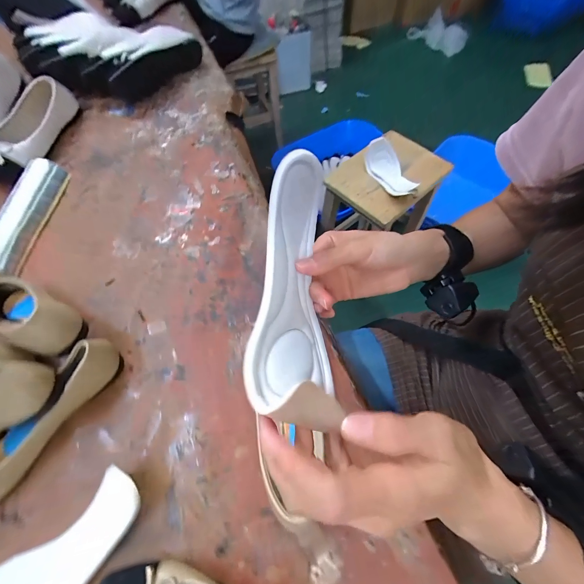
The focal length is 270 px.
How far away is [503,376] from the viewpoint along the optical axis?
0.32 metres

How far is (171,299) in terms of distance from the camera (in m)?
0.42

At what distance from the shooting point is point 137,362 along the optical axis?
1.254 ft

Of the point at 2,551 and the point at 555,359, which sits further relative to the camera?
the point at 2,551

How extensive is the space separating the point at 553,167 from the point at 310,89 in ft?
5.53

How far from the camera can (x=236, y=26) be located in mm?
973

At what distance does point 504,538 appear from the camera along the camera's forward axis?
0.17 metres

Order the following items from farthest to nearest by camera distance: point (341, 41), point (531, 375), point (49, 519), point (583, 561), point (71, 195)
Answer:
point (341, 41) → point (71, 195) → point (49, 519) → point (531, 375) → point (583, 561)

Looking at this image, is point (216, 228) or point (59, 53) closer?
point (216, 228)

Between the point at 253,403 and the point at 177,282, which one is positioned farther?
the point at 177,282

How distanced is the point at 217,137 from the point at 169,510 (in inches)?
25.06

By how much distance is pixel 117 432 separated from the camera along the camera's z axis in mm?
353

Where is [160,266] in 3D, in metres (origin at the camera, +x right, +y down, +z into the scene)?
(-0.214, -0.042, 0.445)

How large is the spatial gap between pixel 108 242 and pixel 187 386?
290 mm

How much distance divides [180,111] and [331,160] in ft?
2.85

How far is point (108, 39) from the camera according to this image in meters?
0.67

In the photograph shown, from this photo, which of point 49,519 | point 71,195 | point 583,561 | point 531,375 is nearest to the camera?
point 583,561

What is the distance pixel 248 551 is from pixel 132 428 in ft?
0.65

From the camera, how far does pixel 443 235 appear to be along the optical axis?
0.29m

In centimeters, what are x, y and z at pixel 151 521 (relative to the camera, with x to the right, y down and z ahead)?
(-15.9, 25.9, 30.7)

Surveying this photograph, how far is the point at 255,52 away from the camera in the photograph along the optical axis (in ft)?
3.34

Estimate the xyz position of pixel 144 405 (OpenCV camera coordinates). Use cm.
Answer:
(-19.6, 15.0, 36.1)

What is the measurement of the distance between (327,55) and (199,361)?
1946 mm
